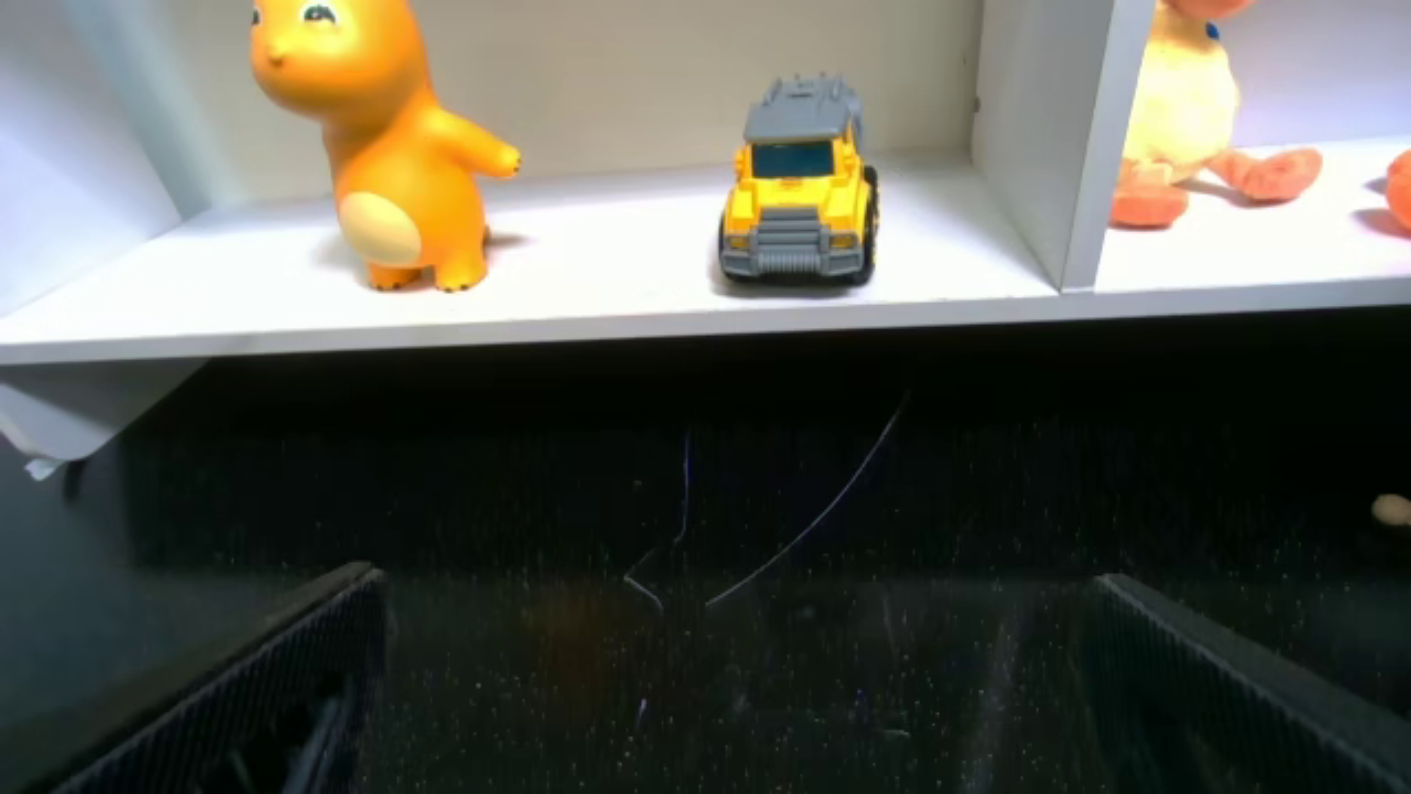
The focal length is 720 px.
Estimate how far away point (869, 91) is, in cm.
42.6
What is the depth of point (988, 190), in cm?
38.2
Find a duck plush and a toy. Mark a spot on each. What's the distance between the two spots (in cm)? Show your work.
Duck plush: at (1187, 91), depth ≈ 30.1 cm
Toy: at (801, 208), depth ≈ 28.7 cm
Gap across the image ≈ 17.5 cm
Depth gap = 30.1 - 28.7 = 1.4 cm
Straight-line distance = √(gap across the image² + depth gap²) = √(17.5² + 1.4²) = 17.6 cm
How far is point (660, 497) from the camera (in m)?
0.35
